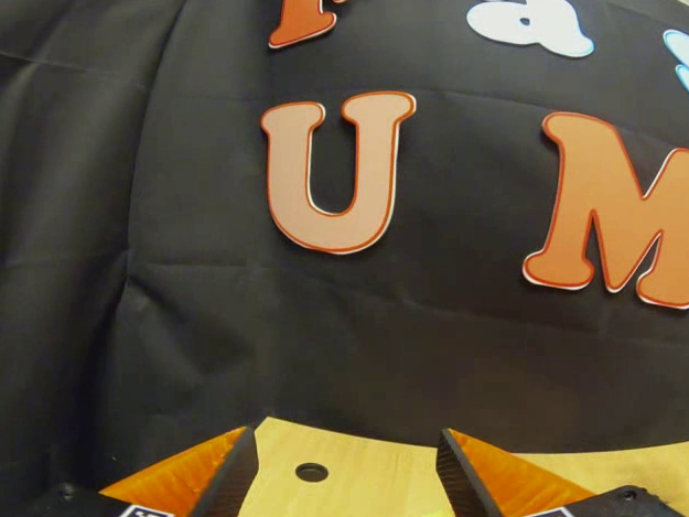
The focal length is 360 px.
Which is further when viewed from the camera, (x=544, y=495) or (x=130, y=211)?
(x=130, y=211)

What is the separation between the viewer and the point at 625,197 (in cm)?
39.5

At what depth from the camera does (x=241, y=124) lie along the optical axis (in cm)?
64.6

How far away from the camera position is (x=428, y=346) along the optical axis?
0.57 metres

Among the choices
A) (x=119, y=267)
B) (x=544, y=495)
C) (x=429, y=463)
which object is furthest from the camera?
(x=119, y=267)

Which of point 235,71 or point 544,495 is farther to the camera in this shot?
point 235,71

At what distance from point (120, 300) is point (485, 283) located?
701 mm

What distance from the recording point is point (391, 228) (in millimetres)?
568

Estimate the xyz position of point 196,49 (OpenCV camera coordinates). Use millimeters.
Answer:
(-334, -549, 618)

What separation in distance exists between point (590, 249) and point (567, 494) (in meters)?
0.49

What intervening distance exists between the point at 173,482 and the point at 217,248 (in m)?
0.61

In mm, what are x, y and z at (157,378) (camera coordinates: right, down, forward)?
(-406, 284, 641)

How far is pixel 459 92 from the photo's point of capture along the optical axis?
1.605ft

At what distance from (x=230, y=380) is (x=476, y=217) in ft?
1.93

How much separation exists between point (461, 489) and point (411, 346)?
1.613ft

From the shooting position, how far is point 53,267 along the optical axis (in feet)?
1.55

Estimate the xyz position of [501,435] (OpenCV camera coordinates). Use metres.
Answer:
(0.296, 0.374, 0.538)

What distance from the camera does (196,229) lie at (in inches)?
25.59

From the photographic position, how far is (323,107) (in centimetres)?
58.7

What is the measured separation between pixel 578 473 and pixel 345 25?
1014 mm

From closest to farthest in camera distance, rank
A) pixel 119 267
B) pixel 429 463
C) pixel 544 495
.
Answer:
pixel 544 495 < pixel 429 463 < pixel 119 267

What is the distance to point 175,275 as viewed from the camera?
649 millimetres
